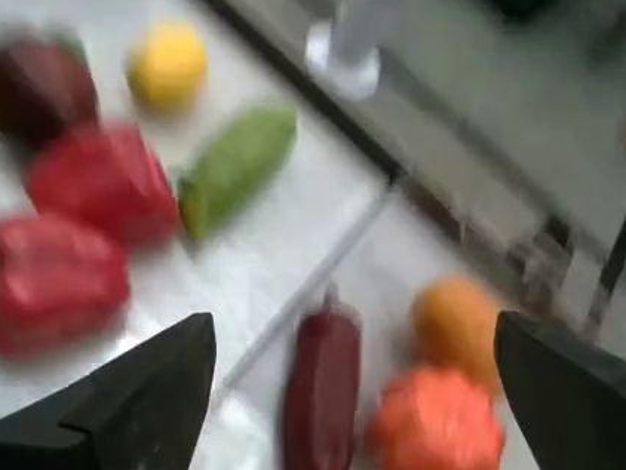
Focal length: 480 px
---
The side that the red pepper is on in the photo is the left.
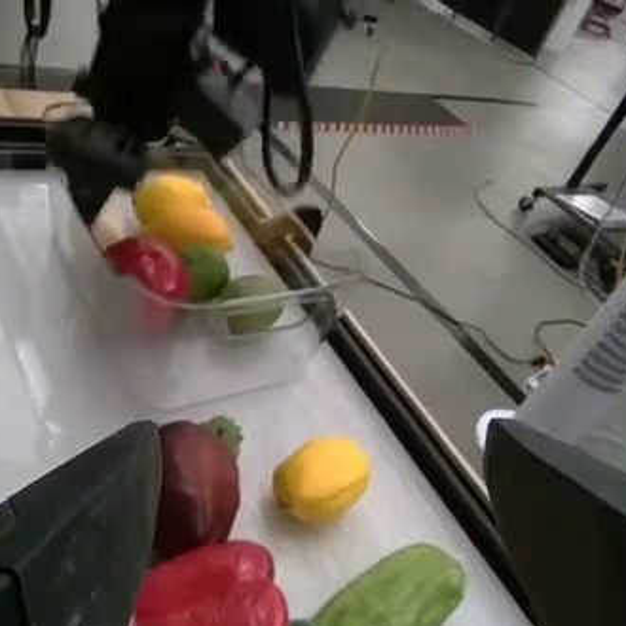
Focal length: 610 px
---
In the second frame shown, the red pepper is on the left.
